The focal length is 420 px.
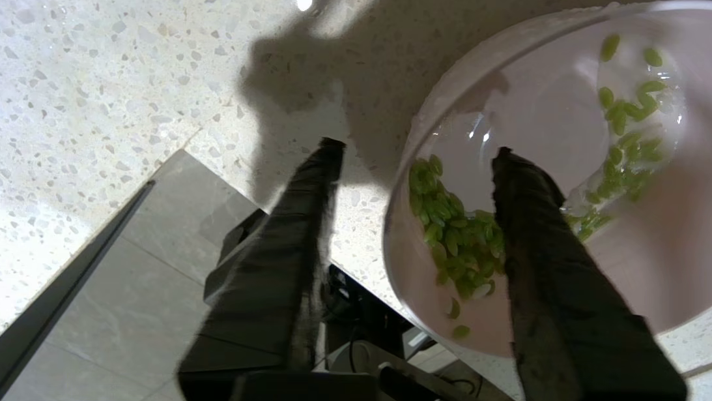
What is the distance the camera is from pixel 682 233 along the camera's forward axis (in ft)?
0.48

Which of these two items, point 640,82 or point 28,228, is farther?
point 28,228

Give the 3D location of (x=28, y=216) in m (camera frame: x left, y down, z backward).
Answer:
(0.127, 0.006, -0.169)

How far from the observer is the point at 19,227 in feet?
0.56

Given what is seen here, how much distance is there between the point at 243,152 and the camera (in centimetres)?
15.3

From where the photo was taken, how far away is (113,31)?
0.13 m

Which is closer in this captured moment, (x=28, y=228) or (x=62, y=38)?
(x=62, y=38)

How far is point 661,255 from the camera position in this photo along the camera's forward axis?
15.2cm

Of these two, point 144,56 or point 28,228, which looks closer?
point 144,56

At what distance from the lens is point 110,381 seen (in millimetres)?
1417

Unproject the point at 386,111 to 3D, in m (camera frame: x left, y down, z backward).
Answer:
(-0.011, -0.030, -0.144)

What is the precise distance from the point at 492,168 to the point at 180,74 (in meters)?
0.11

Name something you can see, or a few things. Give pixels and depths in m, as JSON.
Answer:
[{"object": "bowl", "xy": [580, 170], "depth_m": 0.155}]

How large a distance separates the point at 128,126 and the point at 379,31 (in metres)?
0.09

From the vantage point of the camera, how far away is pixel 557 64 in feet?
0.43

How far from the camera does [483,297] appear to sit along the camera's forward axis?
159 millimetres

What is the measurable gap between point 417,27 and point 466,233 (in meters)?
0.08
